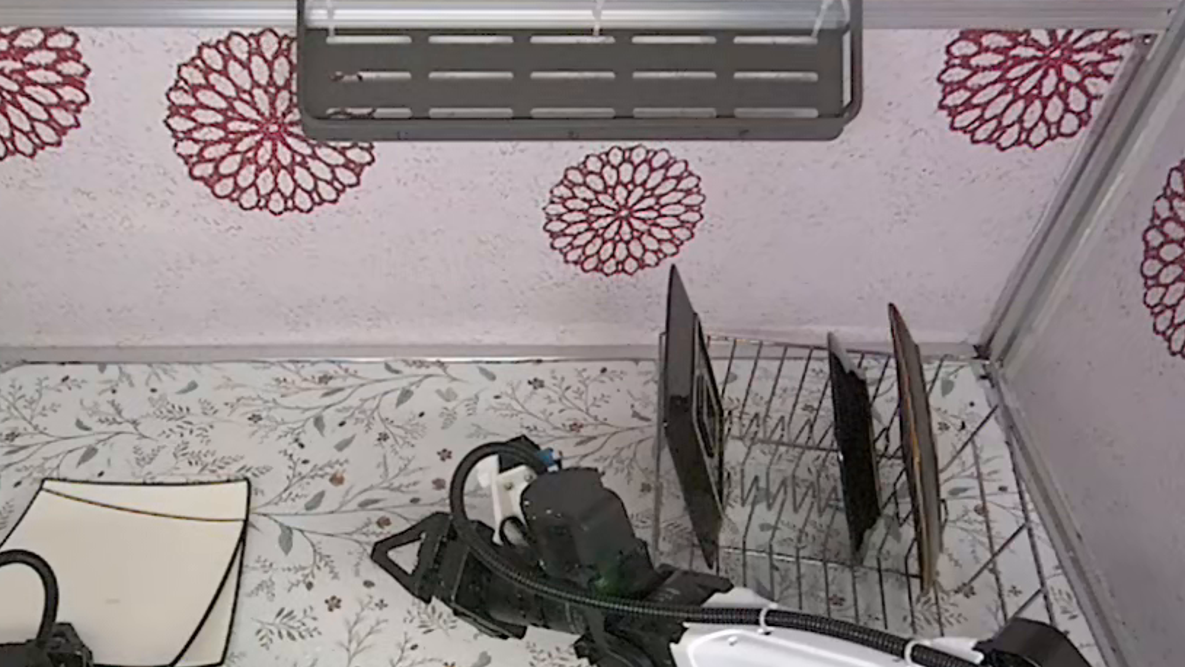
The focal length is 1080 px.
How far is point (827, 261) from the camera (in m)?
1.202
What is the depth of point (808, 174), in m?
1.110
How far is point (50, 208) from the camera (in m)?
1.117
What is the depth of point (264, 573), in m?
1.050
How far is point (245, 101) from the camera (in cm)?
103.0
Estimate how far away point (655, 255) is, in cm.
119.4
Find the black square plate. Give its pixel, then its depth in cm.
(692, 417), 92.2 cm
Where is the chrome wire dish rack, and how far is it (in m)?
(788, 542), 1.077 m
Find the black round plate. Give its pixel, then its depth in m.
(852, 396), 0.953 m
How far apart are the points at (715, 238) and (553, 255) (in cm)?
17.5
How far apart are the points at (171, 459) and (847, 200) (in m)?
0.760
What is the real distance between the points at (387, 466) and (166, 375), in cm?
28.5
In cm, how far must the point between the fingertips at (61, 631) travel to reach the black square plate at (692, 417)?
57.3
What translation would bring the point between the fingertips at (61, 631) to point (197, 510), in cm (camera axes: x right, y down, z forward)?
8.6, -9.8, 13.8
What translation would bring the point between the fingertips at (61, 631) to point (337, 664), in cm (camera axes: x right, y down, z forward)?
23.3, 3.9, 5.4
